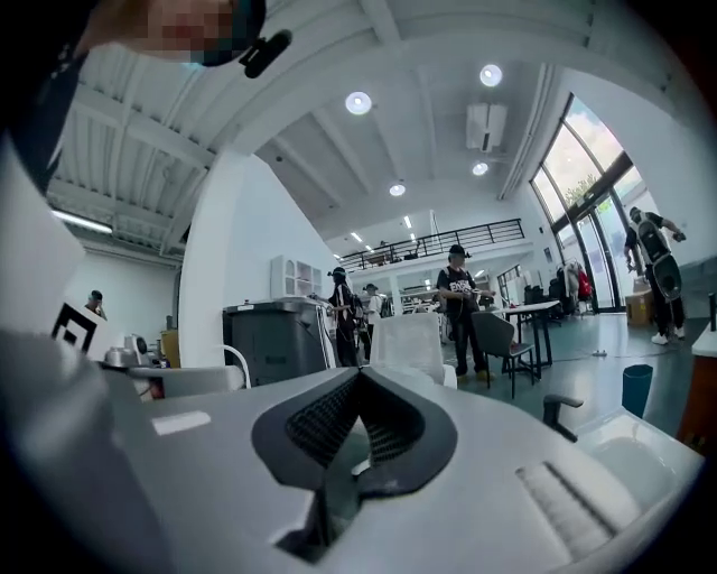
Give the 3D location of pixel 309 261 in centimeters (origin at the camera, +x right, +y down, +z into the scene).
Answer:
(-99.4, -42.3, 315.0)

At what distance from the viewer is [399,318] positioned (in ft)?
3.555

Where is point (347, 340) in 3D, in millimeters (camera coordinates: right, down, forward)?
(-184, 755, 2193)

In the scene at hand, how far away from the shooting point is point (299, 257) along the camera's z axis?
114.63 inches

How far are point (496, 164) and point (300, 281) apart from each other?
659.0cm

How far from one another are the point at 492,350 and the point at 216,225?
2340mm

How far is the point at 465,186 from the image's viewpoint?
190.92 inches

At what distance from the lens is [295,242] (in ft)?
9.433

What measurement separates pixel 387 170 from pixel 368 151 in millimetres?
980

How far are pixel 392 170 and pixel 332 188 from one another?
84.66 inches

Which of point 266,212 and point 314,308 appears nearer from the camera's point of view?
point 314,308

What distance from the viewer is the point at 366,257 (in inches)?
253.34

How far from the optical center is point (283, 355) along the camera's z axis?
831 millimetres

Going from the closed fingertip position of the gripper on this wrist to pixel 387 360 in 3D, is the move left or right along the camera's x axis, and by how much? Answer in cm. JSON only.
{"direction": "right", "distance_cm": 16.5}

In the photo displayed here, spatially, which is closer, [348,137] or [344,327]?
[344,327]

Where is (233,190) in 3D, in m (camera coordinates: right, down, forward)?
(-0.977, -0.716, 1.012)

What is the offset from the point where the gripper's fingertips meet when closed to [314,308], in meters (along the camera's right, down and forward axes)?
(-0.308, 0.113, 0.988)

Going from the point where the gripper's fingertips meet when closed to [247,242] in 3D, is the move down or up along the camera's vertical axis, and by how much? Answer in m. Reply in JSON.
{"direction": "up", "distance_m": 0.594}

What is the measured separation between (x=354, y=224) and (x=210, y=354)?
6.010 meters

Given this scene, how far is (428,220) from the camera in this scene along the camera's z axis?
18.592 ft

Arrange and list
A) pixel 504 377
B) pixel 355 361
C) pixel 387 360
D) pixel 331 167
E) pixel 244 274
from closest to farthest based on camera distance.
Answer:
1. pixel 387 360
2. pixel 504 377
3. pixel 244 274
4. pixel 355 361
5. pixel 331 167

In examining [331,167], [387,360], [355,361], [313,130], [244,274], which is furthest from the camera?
[331,167]

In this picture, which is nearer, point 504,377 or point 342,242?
point 504,377

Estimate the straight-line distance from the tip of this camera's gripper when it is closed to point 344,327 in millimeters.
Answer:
2161

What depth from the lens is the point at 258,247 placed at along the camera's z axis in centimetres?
211.9

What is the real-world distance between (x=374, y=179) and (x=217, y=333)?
20.187ft

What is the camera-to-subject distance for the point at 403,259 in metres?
5.760
